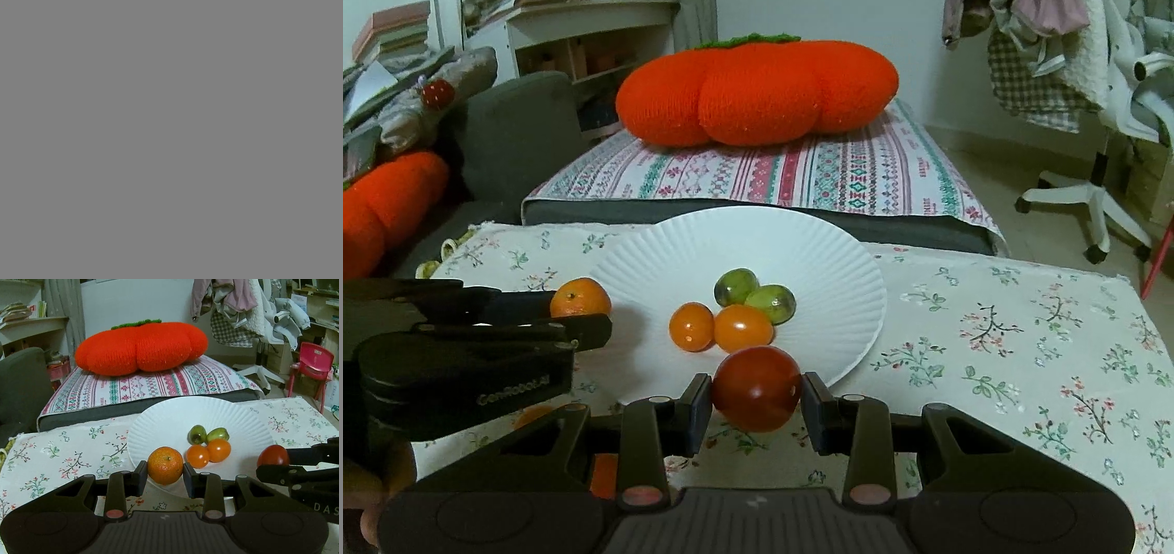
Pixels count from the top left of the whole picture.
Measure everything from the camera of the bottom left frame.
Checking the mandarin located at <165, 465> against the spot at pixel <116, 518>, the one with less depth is the spot at pixel <116, 518>.
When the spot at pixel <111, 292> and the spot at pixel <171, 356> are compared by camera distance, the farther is the spot at pixel <111, 292>.
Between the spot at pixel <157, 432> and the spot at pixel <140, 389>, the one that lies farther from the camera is the spot at pixel <140, 389>.
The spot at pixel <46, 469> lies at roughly 21.0 centimetres from the camera.
